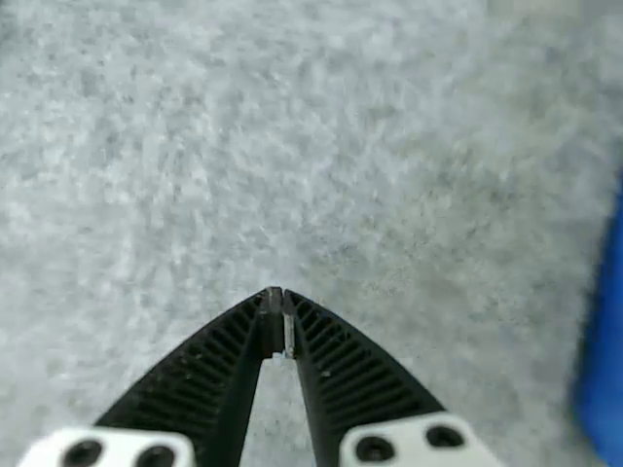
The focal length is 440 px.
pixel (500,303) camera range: 145 millimeters
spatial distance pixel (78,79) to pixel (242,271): 77 millimeters
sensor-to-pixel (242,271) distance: 143 millimeters
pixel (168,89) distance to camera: 135 millimeters
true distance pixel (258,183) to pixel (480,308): 83 millimeters
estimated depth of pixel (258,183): 139 millimeters
